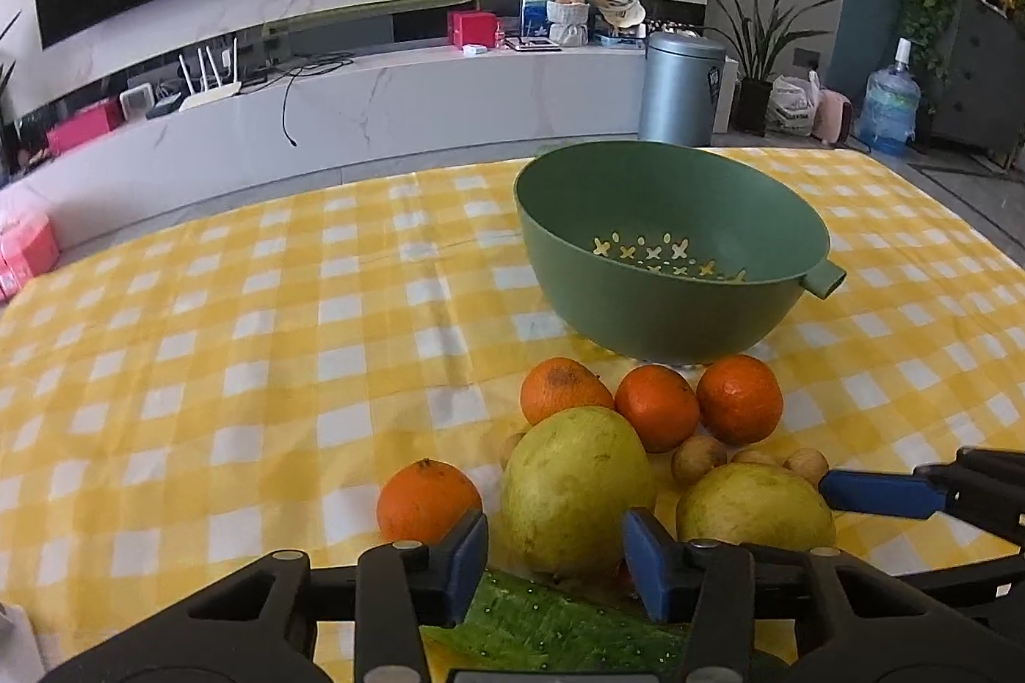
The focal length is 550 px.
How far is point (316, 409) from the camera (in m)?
0.28
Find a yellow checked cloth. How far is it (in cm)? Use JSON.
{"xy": [222, 356], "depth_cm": 31.1}
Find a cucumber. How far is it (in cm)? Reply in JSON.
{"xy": [554, 623], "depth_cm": 17.6}
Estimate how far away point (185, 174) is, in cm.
128.8
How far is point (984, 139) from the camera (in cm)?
224.7
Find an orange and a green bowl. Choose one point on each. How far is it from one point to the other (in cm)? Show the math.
Orange: pixel (428, 501), depth ≈ 20.9 cm
Green bowl: pixel (671, 254), depth ≈ 39.2 cm
Difference in the image plane ≈ 19.9 cm
Depth difference = 39.2 - 20.9 = 18.3 cm
Distance = √(difference in the image plane² + depth difference²) = √(19.9² + 18.3²) = 27.0 cm
